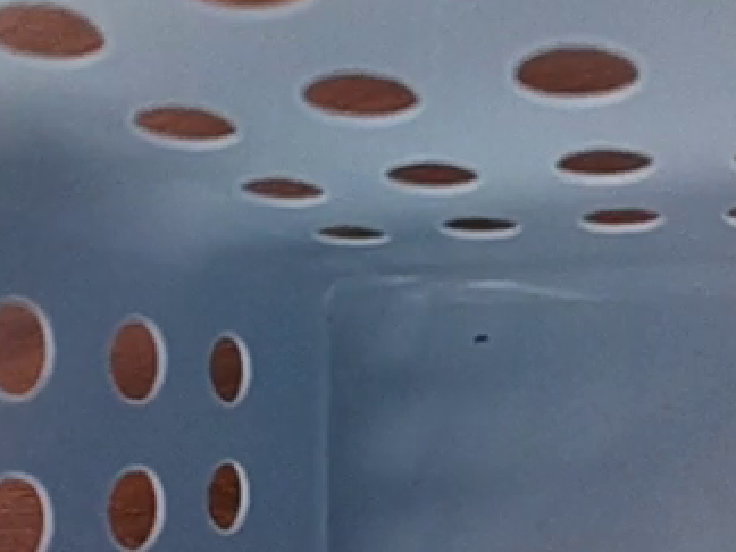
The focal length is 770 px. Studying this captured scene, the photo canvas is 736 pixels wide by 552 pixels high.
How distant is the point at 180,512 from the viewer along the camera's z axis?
0.260ft

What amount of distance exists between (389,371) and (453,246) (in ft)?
0.08

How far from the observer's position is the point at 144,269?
0.251 ft

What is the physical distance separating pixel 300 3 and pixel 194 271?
4.7 centimetres

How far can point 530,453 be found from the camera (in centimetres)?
9.4

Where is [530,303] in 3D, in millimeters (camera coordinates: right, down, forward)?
(21, 3, 98)

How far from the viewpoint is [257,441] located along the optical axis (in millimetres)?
93

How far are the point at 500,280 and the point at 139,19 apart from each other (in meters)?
0.07

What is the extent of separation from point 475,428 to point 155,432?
4.2cm

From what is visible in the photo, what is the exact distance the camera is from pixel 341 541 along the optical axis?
10.2cm

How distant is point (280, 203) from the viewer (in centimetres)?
7.7

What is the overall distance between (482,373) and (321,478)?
0.03 m

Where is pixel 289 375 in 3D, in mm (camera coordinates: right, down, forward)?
(-10, 13, 100)

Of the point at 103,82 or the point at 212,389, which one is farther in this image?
the point at 212,389

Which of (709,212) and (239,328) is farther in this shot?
(239,328)

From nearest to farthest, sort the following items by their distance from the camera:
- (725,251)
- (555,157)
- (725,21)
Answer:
(725,21)
(555,157)
(725,251)

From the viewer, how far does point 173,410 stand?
8.0 cm

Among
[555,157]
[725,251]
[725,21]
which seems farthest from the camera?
[725,251]

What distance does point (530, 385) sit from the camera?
0.10 metres

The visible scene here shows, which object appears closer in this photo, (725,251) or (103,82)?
(103,82)

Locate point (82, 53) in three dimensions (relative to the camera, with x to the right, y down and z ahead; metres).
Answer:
(-0.019, -0.015, 0.047)

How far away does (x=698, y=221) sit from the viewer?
73 millimetres
